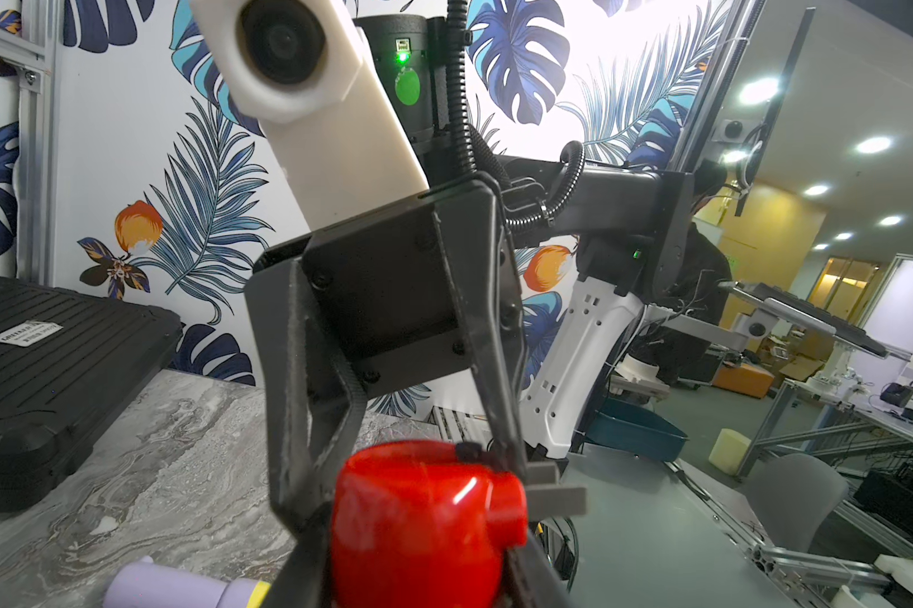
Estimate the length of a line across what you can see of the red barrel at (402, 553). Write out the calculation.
Actual span: about 3.4 cm
Edge pixels: (330, 551), (503, 557)
Span in the image = sqrt((503 - 330)^2 + (557 - 551)^2) = 173 px
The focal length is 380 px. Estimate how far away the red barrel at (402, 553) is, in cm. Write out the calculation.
Depth = focal length * actual span / span in the image = 380 * 3.4 / 173 = 7.5 cm
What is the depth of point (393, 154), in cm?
12.9
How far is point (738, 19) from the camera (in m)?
0.581
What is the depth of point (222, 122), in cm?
58.4
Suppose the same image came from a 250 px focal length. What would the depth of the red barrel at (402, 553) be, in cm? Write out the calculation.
Depth = focal length * actual span / span in the image = 250 * 3.4 / 173 = 4.9 cm
